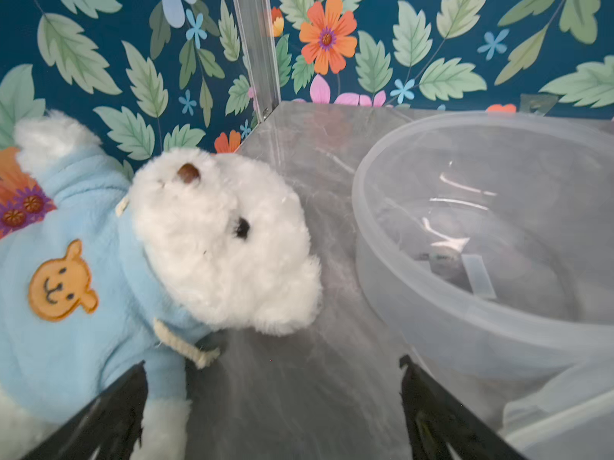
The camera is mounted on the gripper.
Operator: How far back from the lens is the spot at <418, 116> (mm)? Roughly is fine.
Robot: Depth: 382 mm.
Operator: Estimate the camera's range to the spot at <10, 394>. [mm] Roughly is fine.
Robot: Maybe 122 mm.
Operator: How far is the round box @ <500, 246> from me, looking through this camera (mm)? Roughly is fine.
Robot: The round box @ <500, 246> sits about 221 mm away.
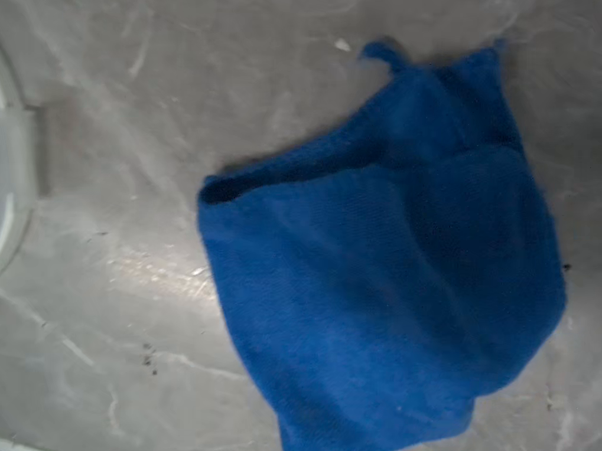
Operator: How far back from the lens is the spot at <15, 198> (mm)? Roughly is fine.
Robot: Depth: 190 mm.
Operator: Estimate the camera's range to the spot at <159, 250>. [mm] Roughly is fine.
Robot: Maybe 194 mm.
Operator: How far is the spot at <547, 54> from me, looking through this camera (mm)? Roughly is fine.
Robot: The spot at <547, 54> sits about 163 mm away.
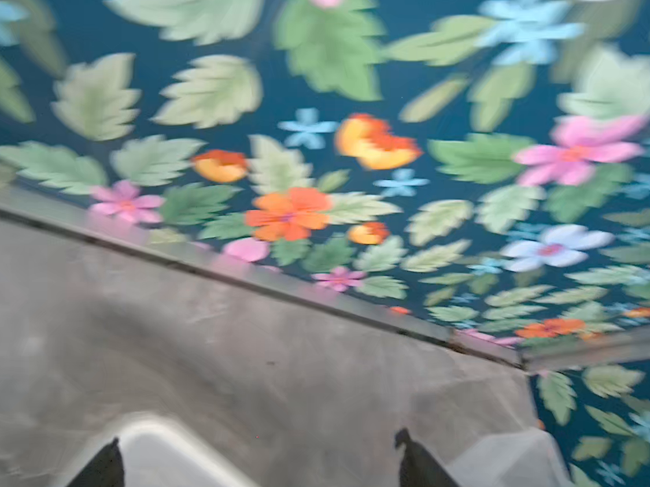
Operator: How far back from the lens is the spot at <243, 380> (mm)? Roughly is fine.
Robot: Depth: 330 mm.
Operator: Estimate the camera's range to the spot at <202, 390>. [mm] Roughly is fine.
Robot: Maybe 301 mm.
Operator: How far is the spot at <265, 374> from me, looking through this camera (mm)? Roughly is fine.
Robot: The spot at <265, 374> sits about 348 mm away.
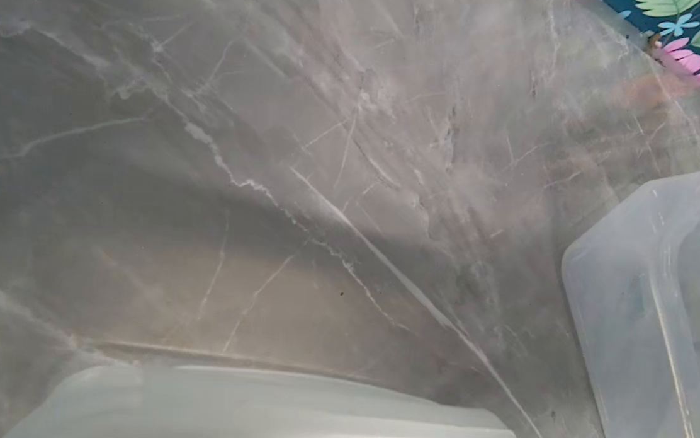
Operator: How far back from the lens is the spot at <53, 278> (mm)? Roughly is fine.
Robot: Depth: 142 mm.
Operator: Estimate the camera's range to the spot at <31, 180>. [mm] Roughly is fine.
Robot: Maybe 141 mm.
Operator: How far is the spot at <642, 425> from me, looking through this camera (mm)? Roughly is fine.
Robot: The spot at <642, 425> sits about 288 mm away.
